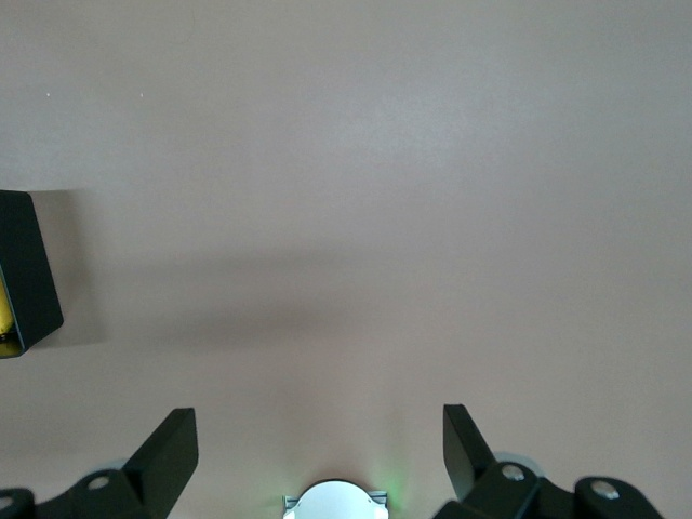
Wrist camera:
range point <353, 414> to the box near <23, 270> (mm)	560
spatial distance point <674, 160> to point <241, 388> (mm)	792
camera-to-point <241, 388> distance (mm)	721
